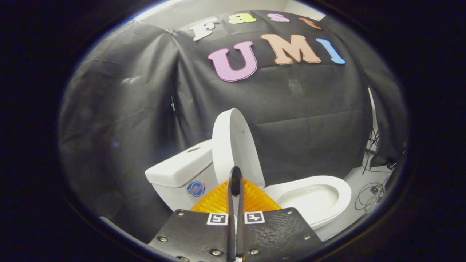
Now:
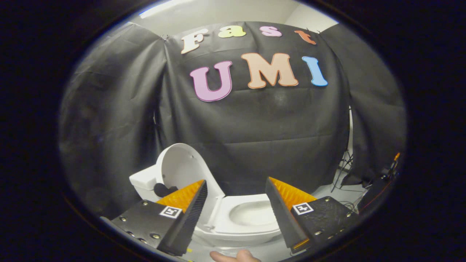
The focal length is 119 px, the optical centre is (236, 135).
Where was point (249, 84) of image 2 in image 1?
[276, 60]
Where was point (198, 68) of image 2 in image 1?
[216, 50]
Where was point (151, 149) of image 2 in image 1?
[172, 136]
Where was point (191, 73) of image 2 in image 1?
[209, 56]
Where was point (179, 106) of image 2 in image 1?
[200, 90]
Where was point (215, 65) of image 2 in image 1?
[235, 46]
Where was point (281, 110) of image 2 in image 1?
[311, 85]
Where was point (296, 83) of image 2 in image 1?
[319, 60]
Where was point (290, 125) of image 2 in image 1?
[323, 101]
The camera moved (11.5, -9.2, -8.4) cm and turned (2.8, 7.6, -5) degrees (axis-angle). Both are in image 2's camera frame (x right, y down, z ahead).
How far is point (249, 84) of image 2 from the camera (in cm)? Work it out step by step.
In image 1: (276, 60)
Lens distortion: too large to triangulate
Depth ≈ 70.4 cm
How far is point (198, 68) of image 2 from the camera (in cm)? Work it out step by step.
In image 1: (216, 50)
Lens distortion: too large to triangulate
Depth ≈ 72.0 cm
